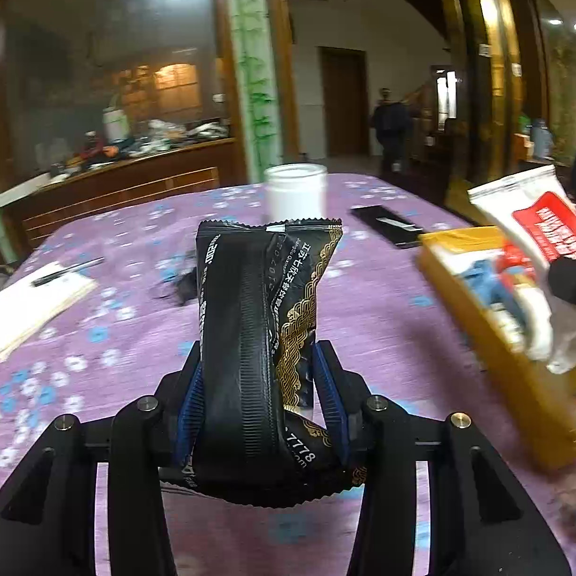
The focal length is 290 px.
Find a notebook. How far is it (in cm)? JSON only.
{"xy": [33, 300], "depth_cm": 34.5}
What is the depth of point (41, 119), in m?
0.991
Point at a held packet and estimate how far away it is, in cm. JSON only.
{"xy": [261, 340], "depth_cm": 8.9}
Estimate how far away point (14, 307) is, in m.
0.327
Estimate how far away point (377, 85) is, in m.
4.049
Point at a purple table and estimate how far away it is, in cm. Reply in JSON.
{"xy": [134, 340], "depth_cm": 27.5}
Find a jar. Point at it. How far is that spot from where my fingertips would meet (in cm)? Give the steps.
Where the fingertips would meet: at (260, 348), depth: about 13.1 cm
Jar: at (296, 190), depth: about 38.1 cm
Forward = object depth - fingertip depth = 38.1 - 13.1 = 25.0 cm
Right of the fingertips: about 4.9 cm
Down from the fingertips: about -14.5 cm
Straight-line distance = sqrt(forward^2 + right^2 + down^2) = sqrt(25.0^2 + 4.9^2 + (-14.5)^2) = 29.3 cm
